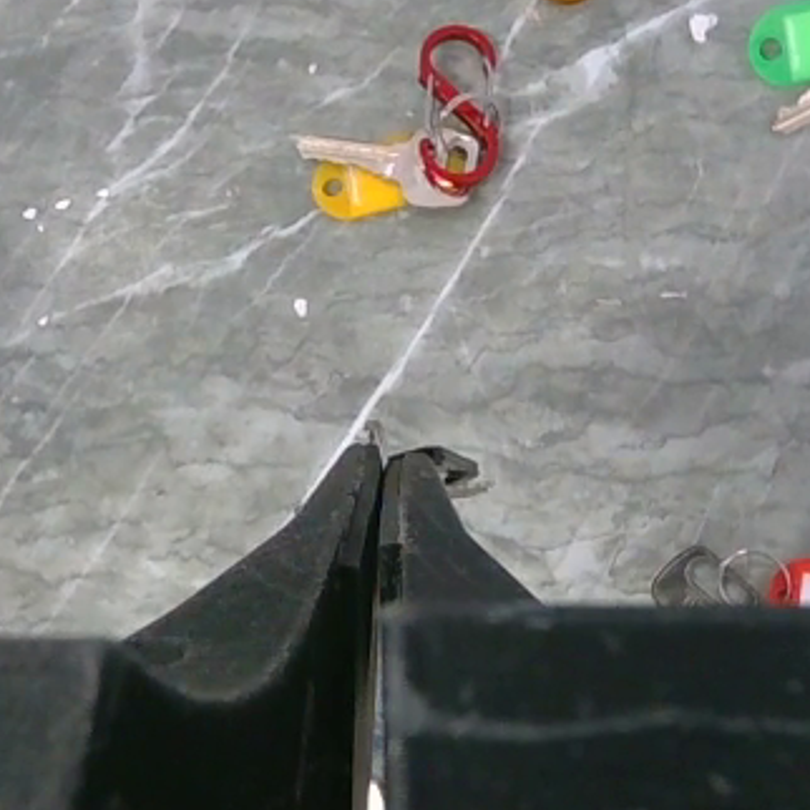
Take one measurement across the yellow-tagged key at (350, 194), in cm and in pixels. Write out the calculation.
True size: about 2.8 cm
Edge pixels: (313, 186), (404, 206)
Apparent size = sqrt((404 - 313)^2 + (206 - 186)^2) = 93 px
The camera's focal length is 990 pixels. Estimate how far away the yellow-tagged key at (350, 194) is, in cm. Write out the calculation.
Depth = focal length * true size / apparent size = 990 * 2.8 / 93 = 29.8 cm
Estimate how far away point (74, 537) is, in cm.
27.7
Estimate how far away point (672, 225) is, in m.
0.273
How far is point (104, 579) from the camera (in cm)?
27.3
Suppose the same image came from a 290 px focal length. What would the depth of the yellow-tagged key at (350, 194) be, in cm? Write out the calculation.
Depth = focal length * true size / apparent size = 290 * 2.8 / 93 = 8.7 cm
